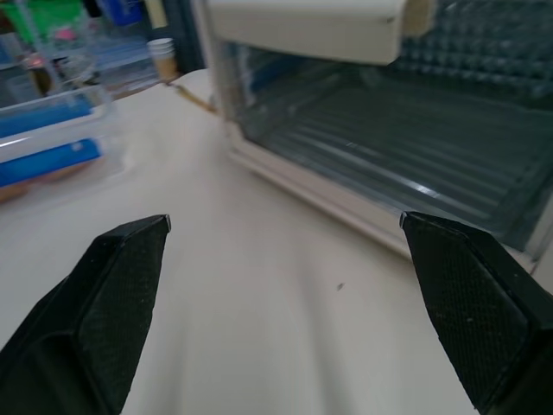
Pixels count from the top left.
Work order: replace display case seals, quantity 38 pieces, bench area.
<question>Need the farther of point (321,329) and point (241,157) from the camera.</question>
<answer>Point (241,157)</answer>
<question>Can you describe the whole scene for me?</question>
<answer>Two dark gripper fingers reach in from the bottom corners over a pale, slightly creased surface. On the right is a clear-walled case or drawer with an off-white frame, and on the left is a see-through bin with blue in it. Other items, including what looks like a stack of cups, are blurred in the background.</answer>
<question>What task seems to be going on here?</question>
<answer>The task isn't clear, since the gripper is open over a pale surface and isn't holding anything.</answer>
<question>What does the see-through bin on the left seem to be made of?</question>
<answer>It seems to be made of clear plastic.</answer>
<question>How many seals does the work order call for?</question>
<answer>The work order calls for 38 pieces.</answer>
